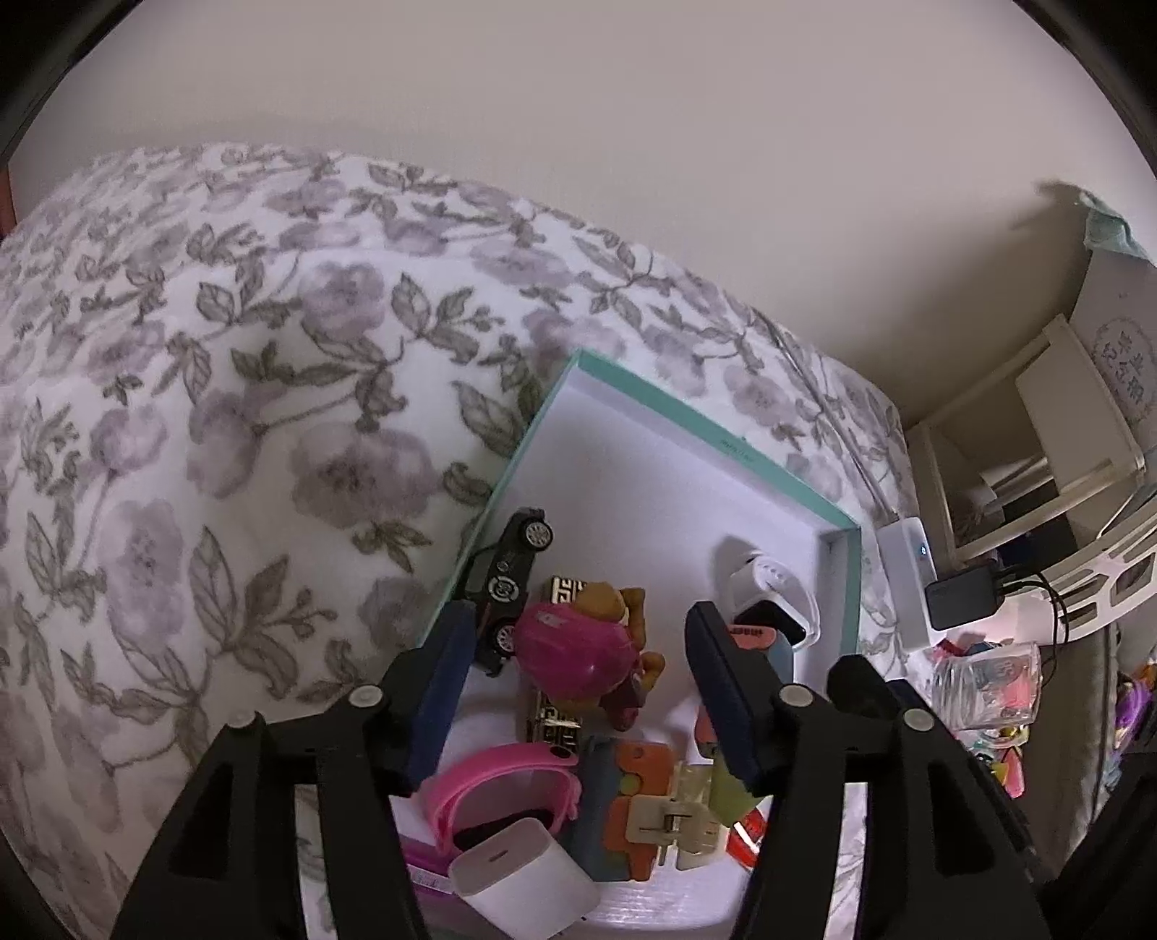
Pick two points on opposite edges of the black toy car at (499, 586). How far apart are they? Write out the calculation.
True span ~ 2.7 cm
Endpoints: (463, 574), (527, 596)
Apparent span = sqrt((527 - 463)**2 + (596 - 574)**2) = 68 px
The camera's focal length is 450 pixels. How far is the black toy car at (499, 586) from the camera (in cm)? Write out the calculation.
Depth = focal length * true span / apparent span = 450 * 2.7 / 68 = 17.9 cm
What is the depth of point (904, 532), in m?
0.30
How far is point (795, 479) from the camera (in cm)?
26.5
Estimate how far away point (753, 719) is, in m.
0.07
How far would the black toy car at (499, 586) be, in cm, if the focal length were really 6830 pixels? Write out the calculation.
Depth = focal length * true span / apparent span = 6830 * 2.7 / 68 = 271.2 cm
